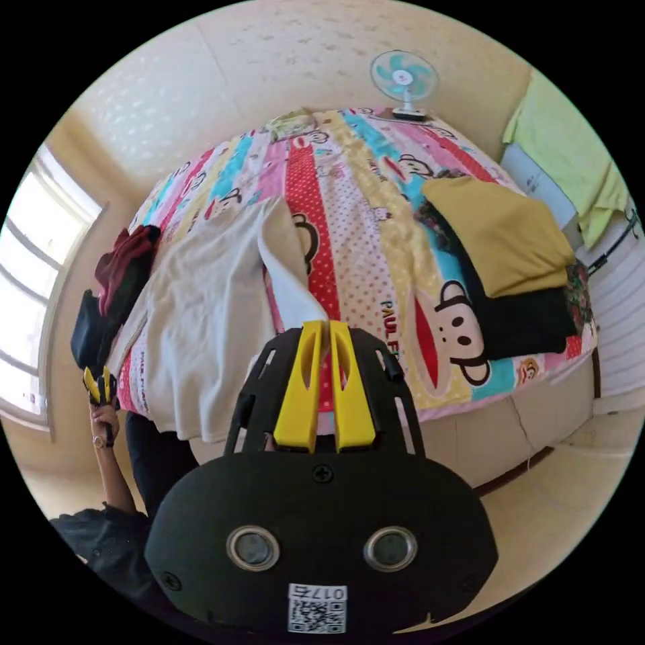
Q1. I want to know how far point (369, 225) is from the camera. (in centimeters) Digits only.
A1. 36.5

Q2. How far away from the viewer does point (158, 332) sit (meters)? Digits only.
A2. 0.396

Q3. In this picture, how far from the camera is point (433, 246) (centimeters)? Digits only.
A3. 32.5

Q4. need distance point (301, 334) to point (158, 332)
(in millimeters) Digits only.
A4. 525

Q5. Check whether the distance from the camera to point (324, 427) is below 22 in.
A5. Yes

